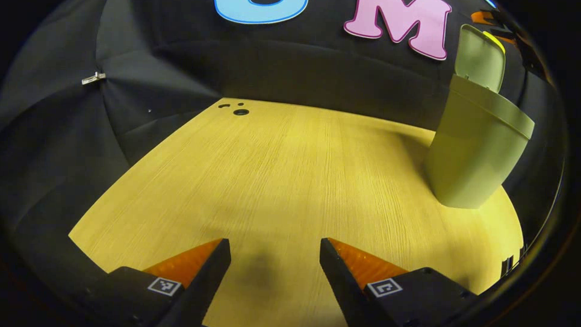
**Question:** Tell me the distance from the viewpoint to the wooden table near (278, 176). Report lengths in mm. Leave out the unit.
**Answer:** 381

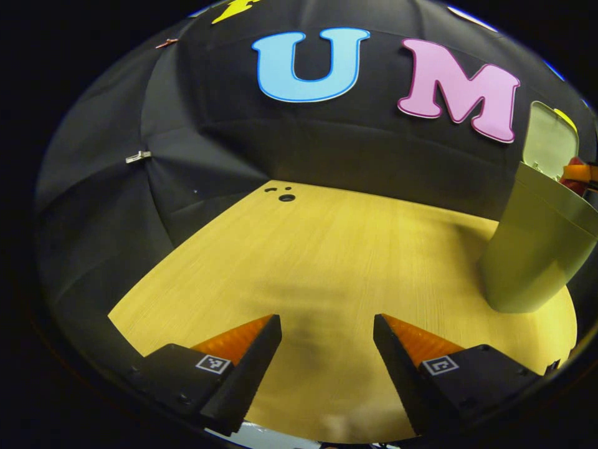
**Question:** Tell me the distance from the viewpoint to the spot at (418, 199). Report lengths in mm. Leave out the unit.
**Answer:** 562

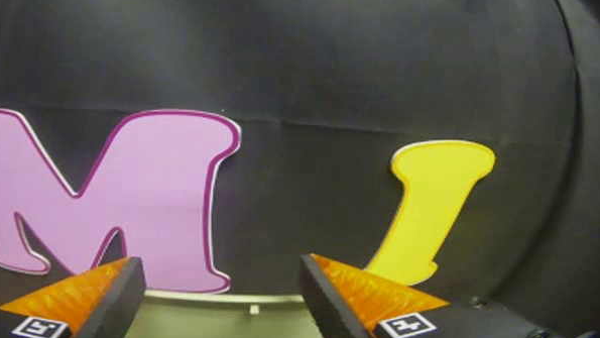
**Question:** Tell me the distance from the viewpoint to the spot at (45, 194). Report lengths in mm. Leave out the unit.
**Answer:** 266

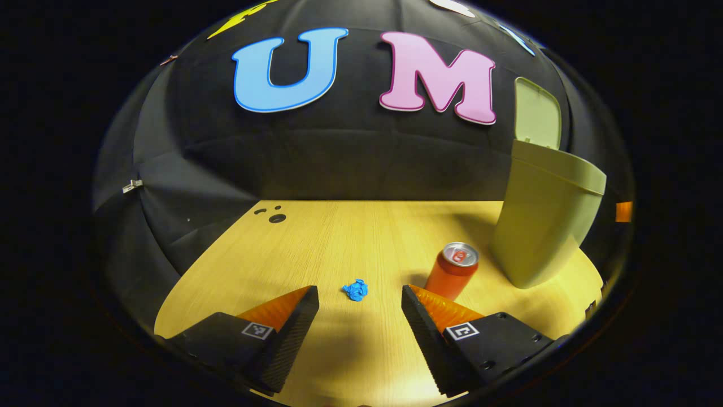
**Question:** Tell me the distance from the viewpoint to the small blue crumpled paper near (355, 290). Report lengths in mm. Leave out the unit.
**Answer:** 266

